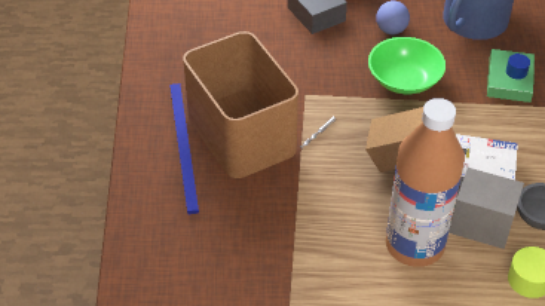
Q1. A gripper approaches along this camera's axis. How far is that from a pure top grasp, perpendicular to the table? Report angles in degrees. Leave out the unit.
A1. 42

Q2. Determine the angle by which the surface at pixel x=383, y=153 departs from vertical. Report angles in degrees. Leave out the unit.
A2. 1

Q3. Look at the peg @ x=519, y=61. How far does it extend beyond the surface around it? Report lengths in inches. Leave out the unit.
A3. 0.7

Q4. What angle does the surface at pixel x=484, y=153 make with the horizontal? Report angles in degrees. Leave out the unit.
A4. 0

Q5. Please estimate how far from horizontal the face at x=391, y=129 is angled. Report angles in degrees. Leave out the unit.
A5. 30

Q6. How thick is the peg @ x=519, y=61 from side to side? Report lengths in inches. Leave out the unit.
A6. 1.0

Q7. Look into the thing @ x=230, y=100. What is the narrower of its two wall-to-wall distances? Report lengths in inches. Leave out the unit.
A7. 3.4

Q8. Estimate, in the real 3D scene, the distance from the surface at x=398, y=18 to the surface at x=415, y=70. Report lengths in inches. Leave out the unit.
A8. 2.9

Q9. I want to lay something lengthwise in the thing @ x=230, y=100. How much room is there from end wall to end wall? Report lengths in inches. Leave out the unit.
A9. 4.8

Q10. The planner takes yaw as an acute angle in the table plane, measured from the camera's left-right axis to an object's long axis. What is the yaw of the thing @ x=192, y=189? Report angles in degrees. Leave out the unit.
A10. 81

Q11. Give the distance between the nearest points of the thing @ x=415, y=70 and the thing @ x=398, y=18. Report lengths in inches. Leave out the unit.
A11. 1.0

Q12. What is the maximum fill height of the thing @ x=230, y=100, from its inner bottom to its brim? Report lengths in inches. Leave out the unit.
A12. 3.6

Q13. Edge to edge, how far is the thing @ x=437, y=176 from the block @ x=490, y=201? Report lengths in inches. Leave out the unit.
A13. 0.3

